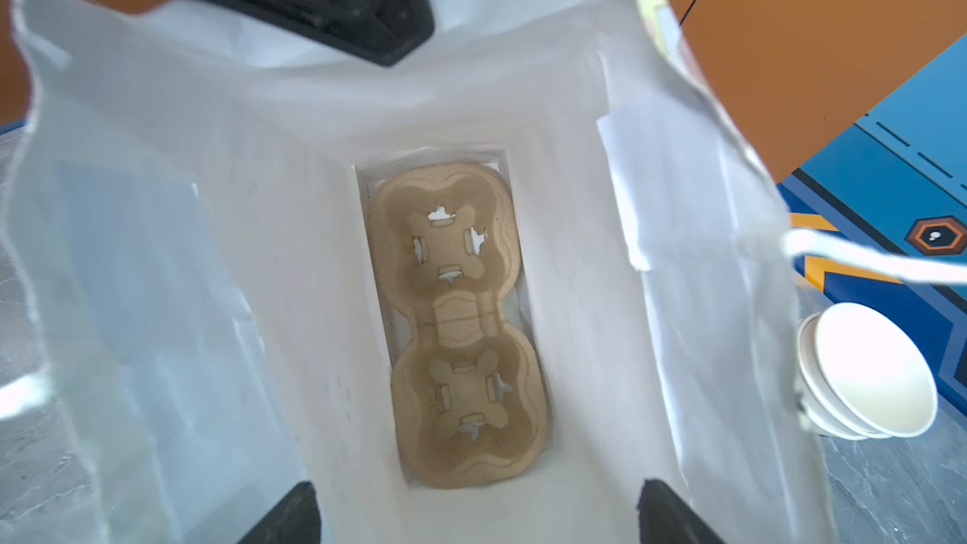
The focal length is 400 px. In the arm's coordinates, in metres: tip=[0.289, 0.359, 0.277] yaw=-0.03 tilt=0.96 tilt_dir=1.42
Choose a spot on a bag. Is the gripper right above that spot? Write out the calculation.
Bag: pixel (641, 201)
Where the gripper would land: (426, 503)
Offset right in the image ≈ 0.037 m
Offset up in the image ≈ 0.066 m
Image right, in the arm's axes = (cos(yaw), sin(yaw)) = (cos(-0.03), sin(-0.03)) = (1.000, -0.030)
Image up, in the arm's axes = (-sin(yaw), cos(yaw)) = (0.030, 1.000)
Move = offset right × image right + offset up × image up = 0.037 × (1.000, -0.030) + 0.066 × (0.030, 1.000) = (0.039, 0.065) m
New position = tip + move = (0.289, 0.359) + (0.039, 0.065) = (0.328, 0.424) m
Length of the move = √(0.039² + 0.065²) = 0.076 m
Lined up (within 0.02 m)? 0.076 ≥ 0.02, so no
